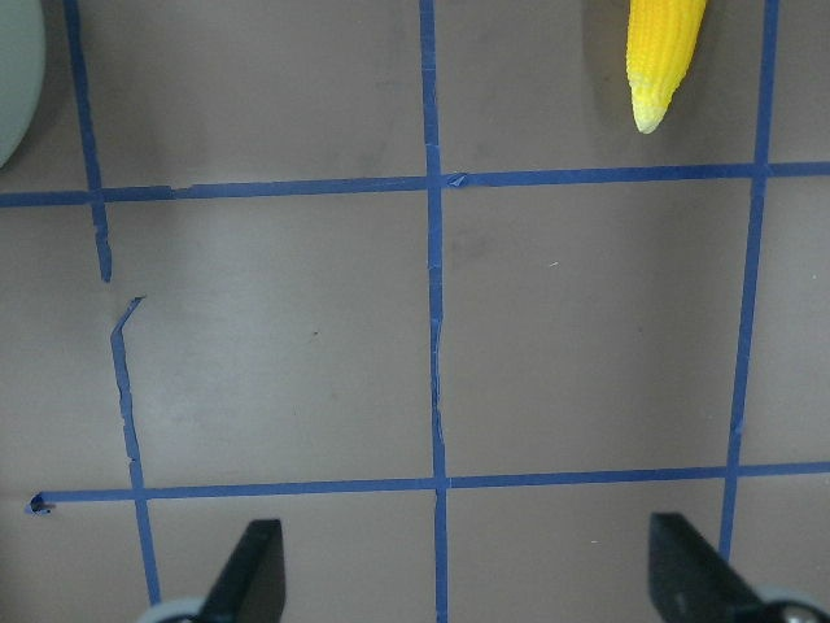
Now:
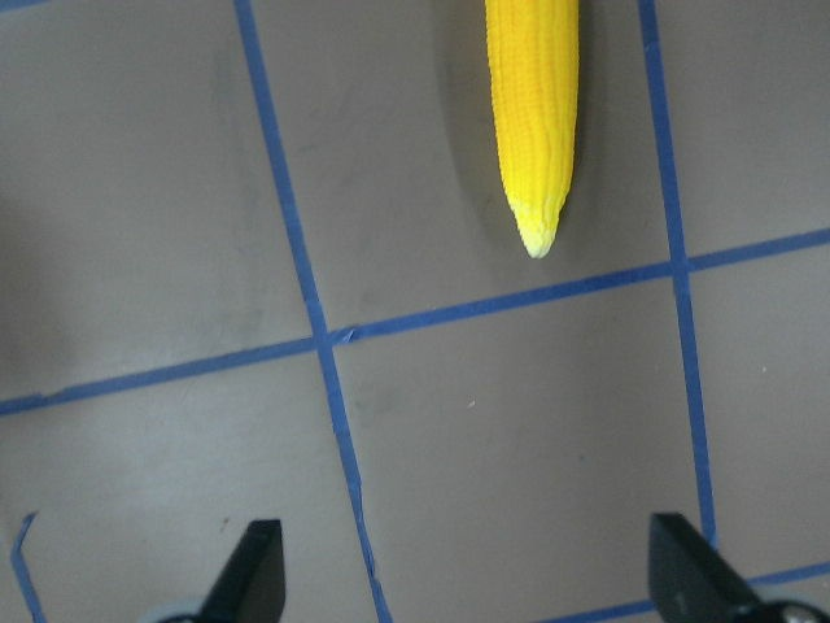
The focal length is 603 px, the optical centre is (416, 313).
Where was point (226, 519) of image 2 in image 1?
[314, 333]
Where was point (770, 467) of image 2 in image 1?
[800, 369]
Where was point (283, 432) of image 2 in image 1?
[382, 261]
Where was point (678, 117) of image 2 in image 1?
[787, 32]
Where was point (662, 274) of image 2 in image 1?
[743, 174]
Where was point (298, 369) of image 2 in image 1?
[408, 204]
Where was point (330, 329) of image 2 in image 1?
[443, 172]
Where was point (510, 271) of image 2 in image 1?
[612, 147]
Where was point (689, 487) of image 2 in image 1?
[726, 374]
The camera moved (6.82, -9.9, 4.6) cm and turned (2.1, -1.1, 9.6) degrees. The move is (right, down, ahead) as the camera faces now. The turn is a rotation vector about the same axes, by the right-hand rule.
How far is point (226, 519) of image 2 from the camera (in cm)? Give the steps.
Same point in image 1: (314, 333)
Lens distortion: small
With the camera's turn undone = (314, 333) rotated by (-2.1, 1.1, -9.6) degrees = (332, 371)
Disparity in y = 371 - 519 = -148 px
Pixels from centre = 371 - 313 = 58 px
Depth = (focal length × move down - pixels from centre × move ahead) / disparity = (603 × (-9.9) - 58 × 4.6) / (-148) = (-5969.7 - 266.8) / (-148) = -6236.5 / (-148) = 42.1 cm
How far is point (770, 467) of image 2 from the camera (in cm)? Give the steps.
Same point in image 1: (800, 369)
Lens distortion: small
With the camera's turn undone = (800, 369) rotated by (-2.1, 1.1, -9.6) degrees = (823, 325)
Disparity in y = 325 - 467 = -142 px
Pixels from centre = 325 - 313 = 12 px
Depth = (focal length × move down - pixels from centre × move ahead) / disparity = (603 × (-9.9) - 12 × 4.6) / (-142) = (-5969.7 - 55.2) / (-142) = -6024.9 / (-142) = 42.4 cm
